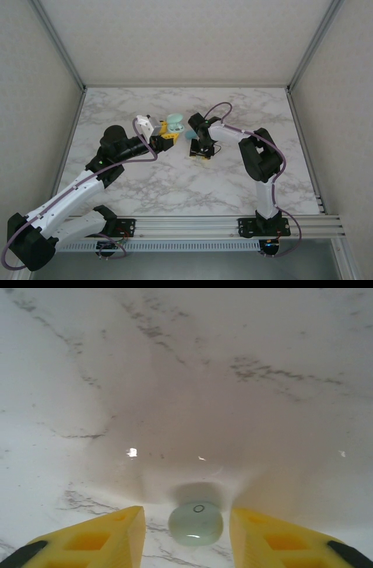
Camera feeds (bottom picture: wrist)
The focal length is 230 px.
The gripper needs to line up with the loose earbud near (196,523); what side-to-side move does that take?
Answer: 0.3 cm right.
